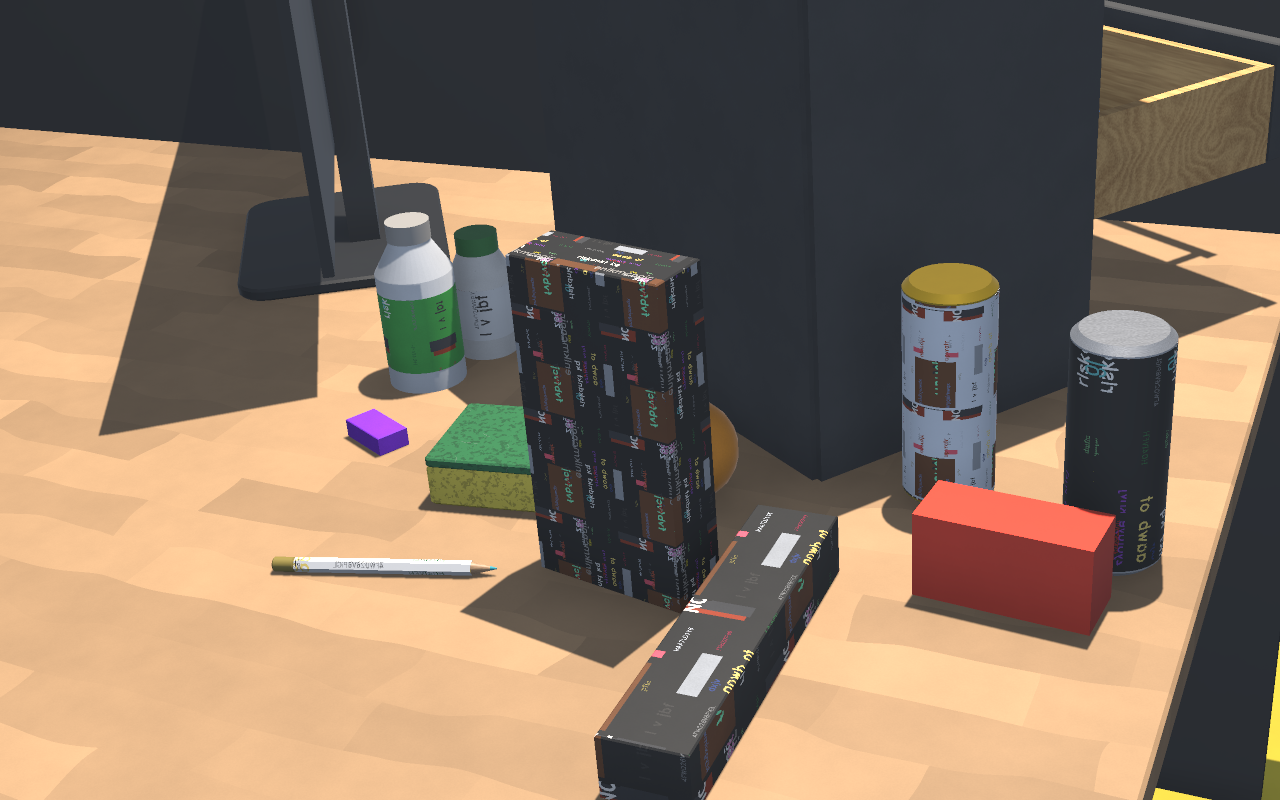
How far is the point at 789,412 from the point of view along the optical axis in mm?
1005

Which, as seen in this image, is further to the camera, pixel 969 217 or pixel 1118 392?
pixel 969 217

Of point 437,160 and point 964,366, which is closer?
point 964,366

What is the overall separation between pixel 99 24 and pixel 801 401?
3.633ft

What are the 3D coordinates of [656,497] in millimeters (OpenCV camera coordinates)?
(8, 50, 863)

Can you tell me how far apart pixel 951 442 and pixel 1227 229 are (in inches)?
21.57

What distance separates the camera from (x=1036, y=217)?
1.021m

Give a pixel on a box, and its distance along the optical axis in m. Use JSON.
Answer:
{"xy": [616, 414], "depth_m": 0.856}

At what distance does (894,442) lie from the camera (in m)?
1.024

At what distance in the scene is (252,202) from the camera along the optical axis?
5.054 ft

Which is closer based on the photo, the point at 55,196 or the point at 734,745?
the point at 734,745

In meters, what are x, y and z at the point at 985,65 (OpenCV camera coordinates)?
(0.196, -0.190, 0.956)

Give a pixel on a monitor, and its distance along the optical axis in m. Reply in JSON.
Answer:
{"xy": [322, 125], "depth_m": 1.242}

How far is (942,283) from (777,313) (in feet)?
0.355

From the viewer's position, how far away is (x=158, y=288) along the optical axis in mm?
1365

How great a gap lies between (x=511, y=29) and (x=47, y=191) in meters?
0.474

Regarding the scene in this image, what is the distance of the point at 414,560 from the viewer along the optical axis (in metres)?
0.942

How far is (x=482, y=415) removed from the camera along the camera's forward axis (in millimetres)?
1044

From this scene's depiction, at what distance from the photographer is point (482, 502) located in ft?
3.284
